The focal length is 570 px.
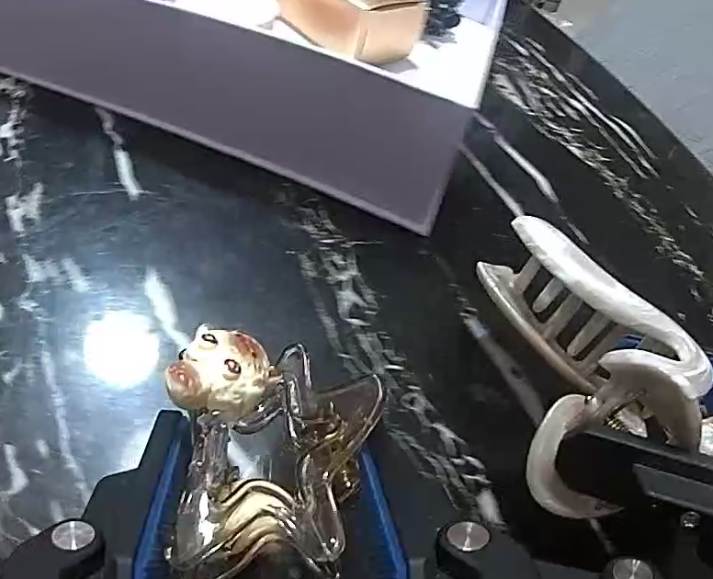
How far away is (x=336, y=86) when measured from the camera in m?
0.181

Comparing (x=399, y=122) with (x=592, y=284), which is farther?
(x=399, y=122)

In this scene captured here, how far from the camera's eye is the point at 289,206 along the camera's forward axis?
20.9 centimetres

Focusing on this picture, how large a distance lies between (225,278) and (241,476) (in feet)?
0.307

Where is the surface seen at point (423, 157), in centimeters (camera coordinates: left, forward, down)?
(-2.4, 19.2, -4.5)

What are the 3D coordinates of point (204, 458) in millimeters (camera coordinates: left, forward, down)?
(28, 99, 32)

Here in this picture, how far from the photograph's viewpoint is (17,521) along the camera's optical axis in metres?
0.119

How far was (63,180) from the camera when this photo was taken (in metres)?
0.189

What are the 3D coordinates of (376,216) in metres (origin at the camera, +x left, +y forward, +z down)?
(-0.008, 0.217, -0.028)

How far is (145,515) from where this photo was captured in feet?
0.262

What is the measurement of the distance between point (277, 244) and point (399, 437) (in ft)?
0.258

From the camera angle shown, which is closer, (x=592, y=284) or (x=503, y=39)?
(x=592, y=284)

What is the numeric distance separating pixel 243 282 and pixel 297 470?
9.2 cm

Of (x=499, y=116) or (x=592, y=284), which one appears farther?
(x=499, y=116)

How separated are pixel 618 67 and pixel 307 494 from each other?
2.938 feet

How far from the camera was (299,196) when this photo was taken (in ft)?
0.698

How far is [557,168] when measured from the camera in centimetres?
27.2

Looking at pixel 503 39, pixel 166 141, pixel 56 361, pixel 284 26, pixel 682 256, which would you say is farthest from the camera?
pixel 503 39

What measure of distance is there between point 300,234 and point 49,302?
0.298ft

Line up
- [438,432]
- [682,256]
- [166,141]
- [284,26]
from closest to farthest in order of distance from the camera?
[438,432] < [166,141] < [682,256] < [284,26]

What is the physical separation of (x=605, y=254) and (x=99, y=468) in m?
0.221

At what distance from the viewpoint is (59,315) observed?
0.157 m

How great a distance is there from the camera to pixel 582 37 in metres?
0.810
